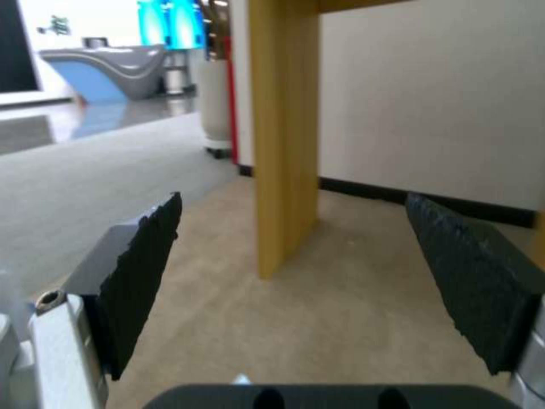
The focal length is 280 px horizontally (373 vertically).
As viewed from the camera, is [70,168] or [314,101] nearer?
[314,101]

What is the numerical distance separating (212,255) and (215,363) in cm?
36.6

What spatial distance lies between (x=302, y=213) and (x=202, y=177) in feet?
2.683

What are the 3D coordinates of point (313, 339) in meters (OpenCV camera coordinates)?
(0.092, 0.224, 0.609)

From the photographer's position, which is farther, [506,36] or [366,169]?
[366,169]

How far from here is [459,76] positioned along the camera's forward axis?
96.1cm

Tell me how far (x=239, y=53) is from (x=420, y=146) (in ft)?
2.985

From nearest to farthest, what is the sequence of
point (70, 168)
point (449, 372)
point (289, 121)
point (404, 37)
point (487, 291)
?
point (487, 291) → point (449, 372) → point (289, 121) → point (404, 37) → point (70, 168)

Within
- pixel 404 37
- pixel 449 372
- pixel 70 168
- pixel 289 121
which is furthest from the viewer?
pixel 70 168

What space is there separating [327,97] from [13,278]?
1.238 meters

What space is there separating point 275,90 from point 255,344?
462 millimetres

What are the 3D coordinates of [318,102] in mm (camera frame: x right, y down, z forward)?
(159, -265, 948)

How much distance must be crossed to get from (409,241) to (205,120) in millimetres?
1404

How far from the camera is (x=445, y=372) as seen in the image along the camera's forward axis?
1.717ft

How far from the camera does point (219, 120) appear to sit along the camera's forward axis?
5.955 feet

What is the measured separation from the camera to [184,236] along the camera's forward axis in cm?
102.4

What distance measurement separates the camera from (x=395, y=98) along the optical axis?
1.080 meters

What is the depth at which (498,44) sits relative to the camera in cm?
89.0

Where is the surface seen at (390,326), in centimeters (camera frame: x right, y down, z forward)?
(26.9, 20.9, 62.3)

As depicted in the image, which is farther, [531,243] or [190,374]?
[531,243]

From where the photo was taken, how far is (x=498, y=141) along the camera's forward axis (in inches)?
37.06

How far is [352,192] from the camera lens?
123.5cm

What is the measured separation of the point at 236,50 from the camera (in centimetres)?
139.8
